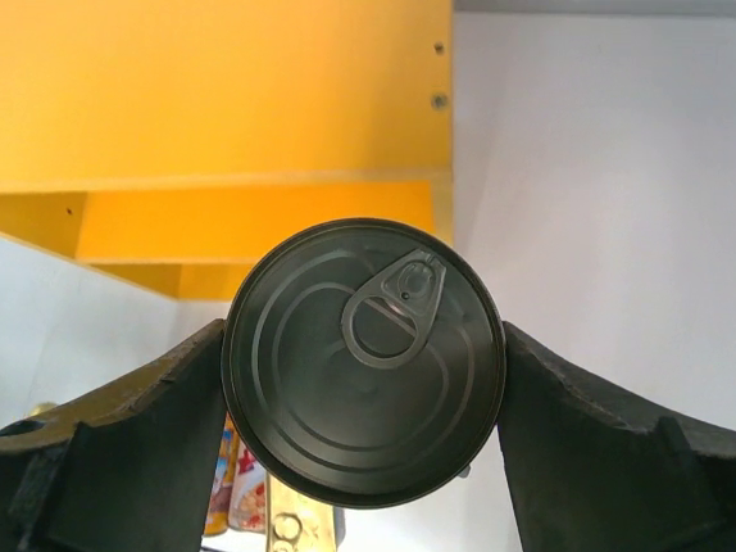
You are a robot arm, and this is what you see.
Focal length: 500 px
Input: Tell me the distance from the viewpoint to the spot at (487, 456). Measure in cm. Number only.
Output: 52.8
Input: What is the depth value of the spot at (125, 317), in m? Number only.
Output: 0.636
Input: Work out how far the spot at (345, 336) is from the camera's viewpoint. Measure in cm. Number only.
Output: 12.8
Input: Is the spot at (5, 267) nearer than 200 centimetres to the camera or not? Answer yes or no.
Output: Yes
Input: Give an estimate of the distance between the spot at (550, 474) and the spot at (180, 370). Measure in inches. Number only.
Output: 3.0
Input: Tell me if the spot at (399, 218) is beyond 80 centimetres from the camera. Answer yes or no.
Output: No
